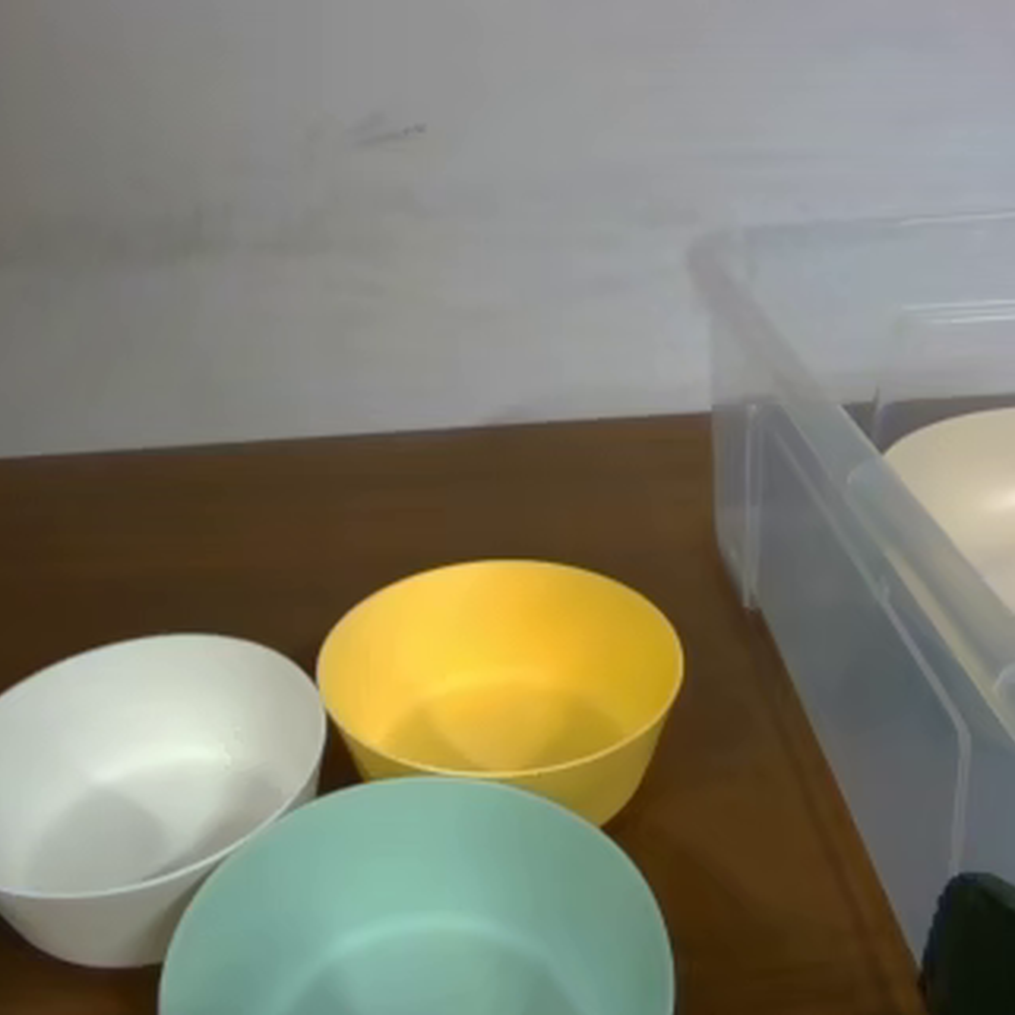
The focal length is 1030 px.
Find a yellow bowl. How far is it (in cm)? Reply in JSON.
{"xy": [504, 665], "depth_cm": 39.8}
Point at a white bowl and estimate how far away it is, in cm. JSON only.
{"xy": [140, 757], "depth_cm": 36.5}
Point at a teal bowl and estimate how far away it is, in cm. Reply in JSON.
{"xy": [415, 994], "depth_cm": 28.0}
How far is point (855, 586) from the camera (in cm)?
29.0
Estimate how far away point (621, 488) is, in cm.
53.9
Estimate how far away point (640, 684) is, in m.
0.356
